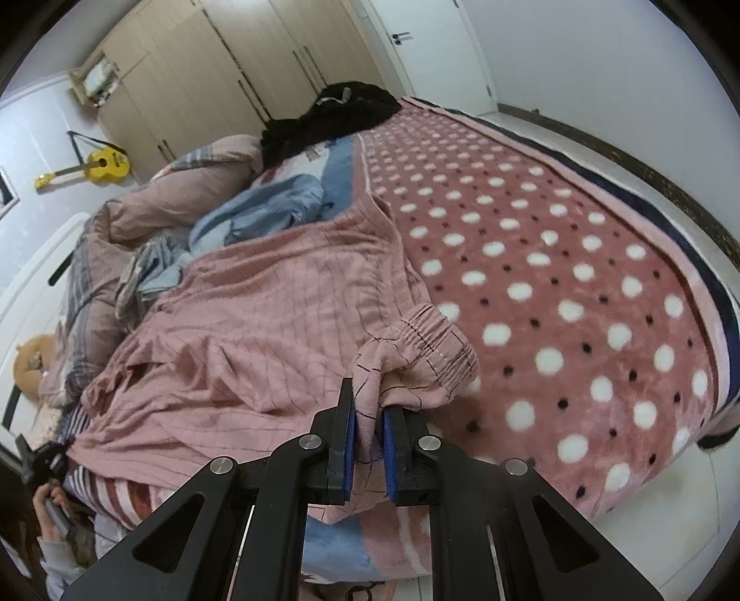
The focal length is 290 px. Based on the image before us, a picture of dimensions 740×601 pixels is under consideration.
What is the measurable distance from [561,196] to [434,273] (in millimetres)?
179

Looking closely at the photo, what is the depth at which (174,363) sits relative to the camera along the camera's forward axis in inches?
10.54

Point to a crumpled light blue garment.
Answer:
[268,208]

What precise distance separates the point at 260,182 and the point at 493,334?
1.00m

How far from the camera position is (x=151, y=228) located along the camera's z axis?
0.74 metres

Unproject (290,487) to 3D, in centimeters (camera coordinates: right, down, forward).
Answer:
(-1.8, 4.3, 5.9)

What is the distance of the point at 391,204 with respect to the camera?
0.37 metres

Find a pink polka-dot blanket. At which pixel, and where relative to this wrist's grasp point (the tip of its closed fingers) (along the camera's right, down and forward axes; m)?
(577, 258), offset (0.179, -0.083, 0.057)

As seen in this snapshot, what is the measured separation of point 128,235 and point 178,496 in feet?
3.36

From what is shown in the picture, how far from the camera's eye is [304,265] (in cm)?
31.3

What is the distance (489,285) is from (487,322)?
0.04m

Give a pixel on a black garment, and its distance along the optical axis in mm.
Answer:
(333, 115), 815 mm

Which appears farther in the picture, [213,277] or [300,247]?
[213,277]

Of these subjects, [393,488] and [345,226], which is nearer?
[393,488]

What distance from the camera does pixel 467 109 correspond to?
2093mm

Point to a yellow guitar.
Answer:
[101,167]

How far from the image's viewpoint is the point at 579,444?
0.12 m

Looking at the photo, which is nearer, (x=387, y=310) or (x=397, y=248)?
(x=387, y=310)

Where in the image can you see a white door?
[426,41]

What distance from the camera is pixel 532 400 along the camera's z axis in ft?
0.49

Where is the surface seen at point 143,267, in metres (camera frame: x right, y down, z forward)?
(-0.596, -0.126, 0.595)

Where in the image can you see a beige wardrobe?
[222,69]

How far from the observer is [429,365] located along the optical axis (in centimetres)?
11.9
